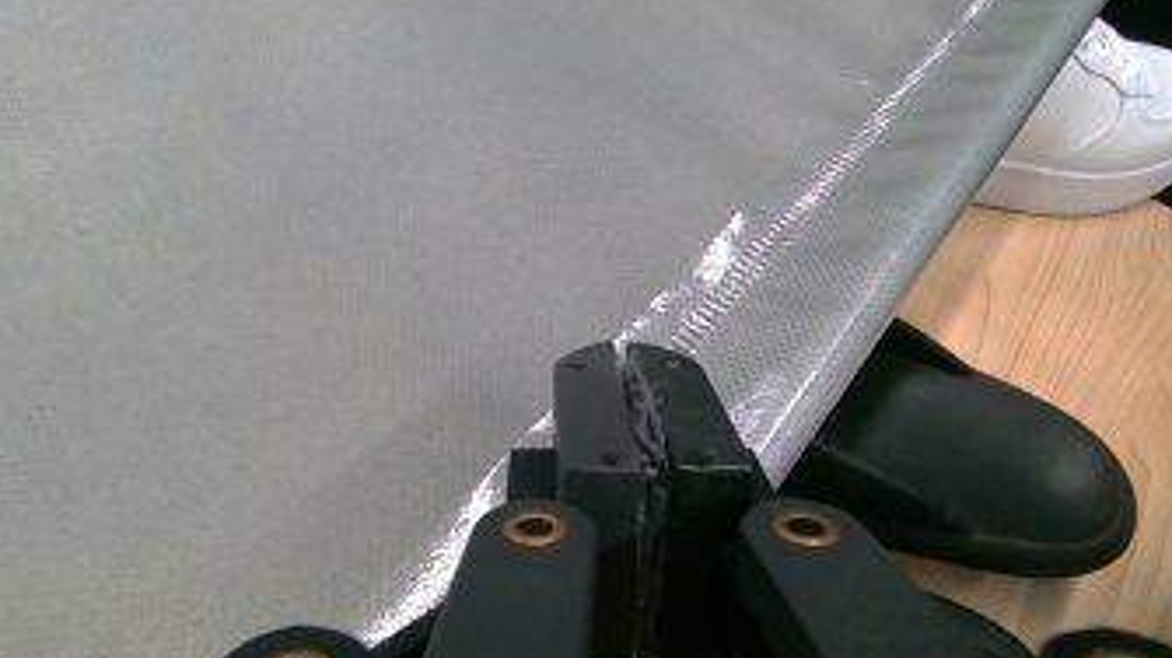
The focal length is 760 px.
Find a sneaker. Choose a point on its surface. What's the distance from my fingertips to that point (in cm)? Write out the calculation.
Where the fingertips would meet: pixel (614, 412), depth: about 11.2 cm
Sneaker: pixel (1114, 131), depth: about 41.6 cm
Forward = object depth - fingertip depth = 41.6 - 11.2 = 30.4 cm
Right of the fingertips: about 30.4 cm
Down from the fingertips: about -15.0 cm
Straight-line distance = sqrt(forward^2 + right^2 + down^2) = sqrt(30.4^2 + 30.4^2 + (-15.0)^2) = 45.5 cm
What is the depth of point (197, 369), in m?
0.144
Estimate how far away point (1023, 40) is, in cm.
17.8
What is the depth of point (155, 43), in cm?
18.5
